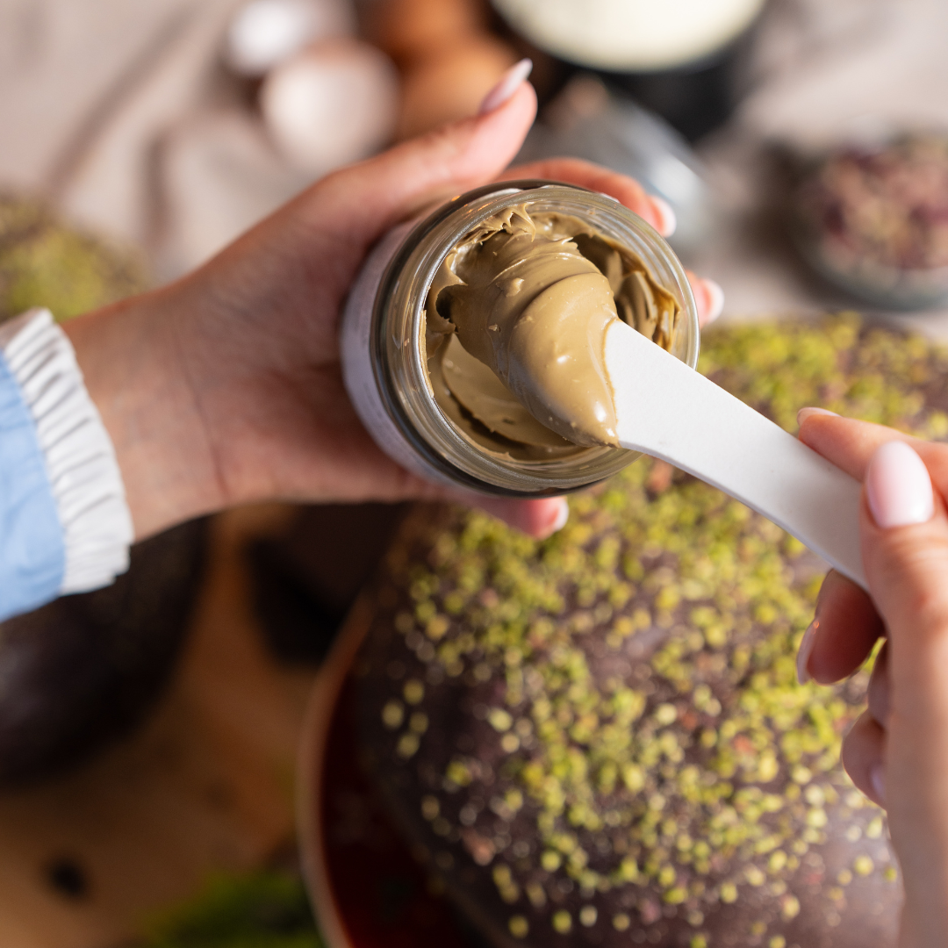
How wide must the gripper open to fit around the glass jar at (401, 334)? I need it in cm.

Approximately 6.8 centimetres.

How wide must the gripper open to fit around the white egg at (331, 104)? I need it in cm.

Approximately 4.7 centimetres.

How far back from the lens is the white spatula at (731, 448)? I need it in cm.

Roughly 26.1 centimetres from the viewpoint.

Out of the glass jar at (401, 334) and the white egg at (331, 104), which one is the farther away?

The white egg lies farther out.

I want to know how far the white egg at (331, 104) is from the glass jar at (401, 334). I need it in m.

Best guess: 0.287 metres.

